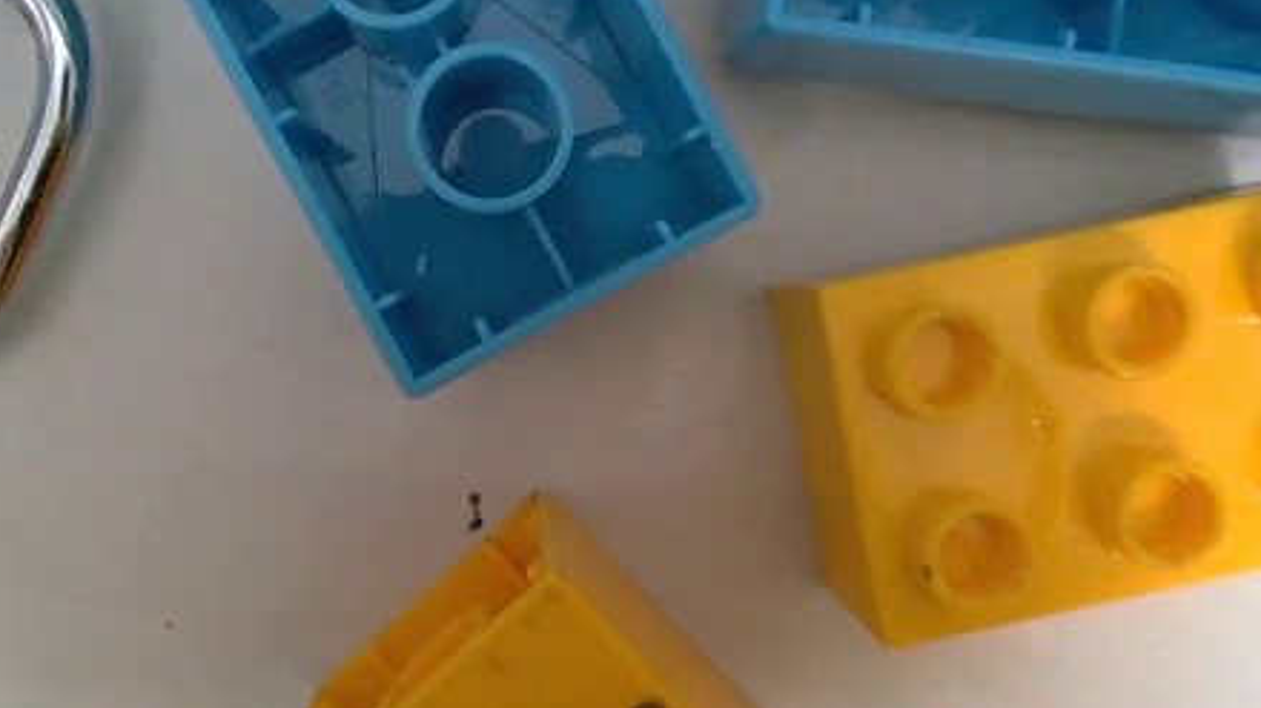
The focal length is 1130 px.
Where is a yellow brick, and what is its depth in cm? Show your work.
Location: (1153, 402)
Opposite edges: (1072, 234), (1145, 591)
Size in the image = √((1145 - 1072)² + (591 - 234)²) = 364 px
Physical size ≈ 3.1 cm
Distance from the camera = focal length × physical size / size in the image = 1130 × 3.1 / 364 = 9.6 cm
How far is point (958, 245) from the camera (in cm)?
11.2
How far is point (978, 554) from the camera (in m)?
0.096
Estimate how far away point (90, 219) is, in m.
0.111
